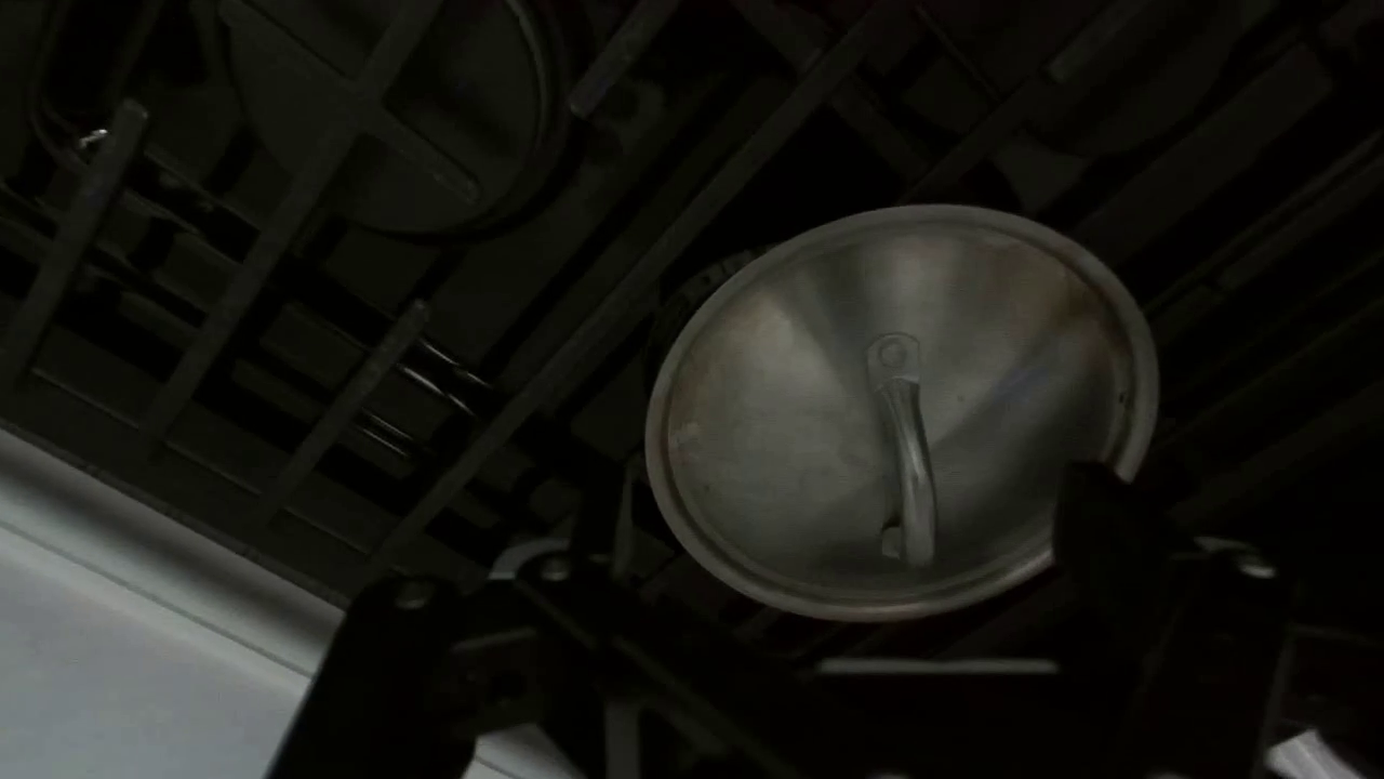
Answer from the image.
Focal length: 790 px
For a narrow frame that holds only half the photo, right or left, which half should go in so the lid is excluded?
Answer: left
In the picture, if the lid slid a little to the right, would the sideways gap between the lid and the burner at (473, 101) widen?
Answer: yes
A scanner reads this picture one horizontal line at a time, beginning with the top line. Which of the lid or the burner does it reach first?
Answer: the burner
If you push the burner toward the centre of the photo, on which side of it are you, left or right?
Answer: left
